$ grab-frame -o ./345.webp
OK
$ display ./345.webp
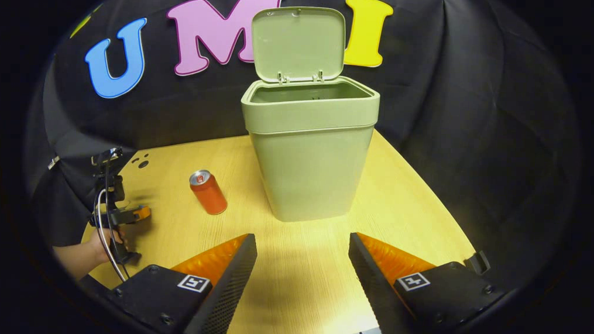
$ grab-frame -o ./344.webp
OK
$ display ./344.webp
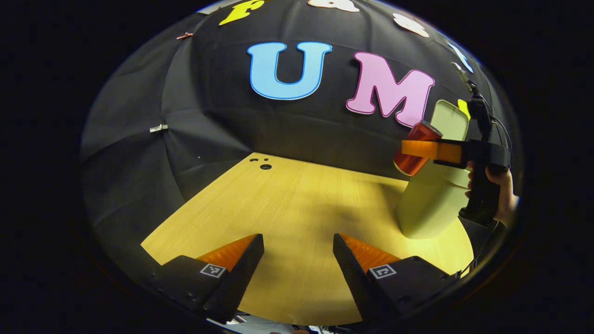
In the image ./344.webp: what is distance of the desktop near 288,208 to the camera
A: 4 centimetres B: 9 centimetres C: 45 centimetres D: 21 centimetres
C
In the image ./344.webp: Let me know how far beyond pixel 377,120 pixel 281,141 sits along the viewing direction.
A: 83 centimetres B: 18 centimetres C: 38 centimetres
B
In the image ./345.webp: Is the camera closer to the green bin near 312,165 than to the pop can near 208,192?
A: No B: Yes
B
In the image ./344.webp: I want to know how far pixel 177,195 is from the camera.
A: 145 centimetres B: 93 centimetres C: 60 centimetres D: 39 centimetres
C
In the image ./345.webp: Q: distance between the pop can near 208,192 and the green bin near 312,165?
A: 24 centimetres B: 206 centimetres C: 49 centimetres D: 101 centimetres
A
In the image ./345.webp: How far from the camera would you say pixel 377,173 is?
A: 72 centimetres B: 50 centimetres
B
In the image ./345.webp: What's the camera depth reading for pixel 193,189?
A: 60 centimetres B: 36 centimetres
B
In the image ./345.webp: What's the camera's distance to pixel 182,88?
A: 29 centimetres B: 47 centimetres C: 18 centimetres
B
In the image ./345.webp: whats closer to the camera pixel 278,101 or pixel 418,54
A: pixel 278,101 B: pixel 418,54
A
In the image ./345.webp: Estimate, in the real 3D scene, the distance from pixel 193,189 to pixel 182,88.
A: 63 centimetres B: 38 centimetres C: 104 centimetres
B
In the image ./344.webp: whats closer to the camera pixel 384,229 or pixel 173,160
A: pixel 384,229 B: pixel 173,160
A
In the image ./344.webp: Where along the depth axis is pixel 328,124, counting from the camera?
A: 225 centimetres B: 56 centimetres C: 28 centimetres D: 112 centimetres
B
